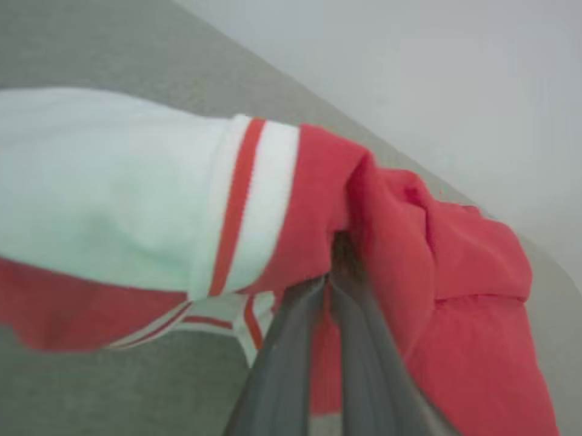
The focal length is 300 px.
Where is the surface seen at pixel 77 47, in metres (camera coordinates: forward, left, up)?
(0.178, 0.120, 0.097)

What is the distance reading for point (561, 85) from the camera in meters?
0.395

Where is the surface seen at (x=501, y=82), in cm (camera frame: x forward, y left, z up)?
(40.7, -31.3, 20.5)

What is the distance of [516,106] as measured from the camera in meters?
0.427

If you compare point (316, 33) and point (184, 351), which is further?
point (316, 33)

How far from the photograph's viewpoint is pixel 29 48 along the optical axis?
160 millimetres

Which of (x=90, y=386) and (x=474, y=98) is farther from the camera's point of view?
(x=474, y=98)

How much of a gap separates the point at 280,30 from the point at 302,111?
20.5 cm

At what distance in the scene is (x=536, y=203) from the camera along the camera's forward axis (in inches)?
21.60

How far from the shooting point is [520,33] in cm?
36.2

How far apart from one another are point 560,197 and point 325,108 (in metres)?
0.558

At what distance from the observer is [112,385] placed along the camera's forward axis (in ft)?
0.344

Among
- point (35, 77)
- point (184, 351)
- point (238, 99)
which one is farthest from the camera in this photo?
point (238, 99)

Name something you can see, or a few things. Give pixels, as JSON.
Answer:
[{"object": "red fabric", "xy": [395, 242]}, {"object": "white sleeve", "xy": [75, 187]}]

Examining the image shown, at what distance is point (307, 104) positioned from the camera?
0.293 m

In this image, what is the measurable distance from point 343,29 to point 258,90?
226mm

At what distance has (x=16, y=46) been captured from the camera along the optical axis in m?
0.157

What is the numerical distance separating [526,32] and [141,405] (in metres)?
0.549
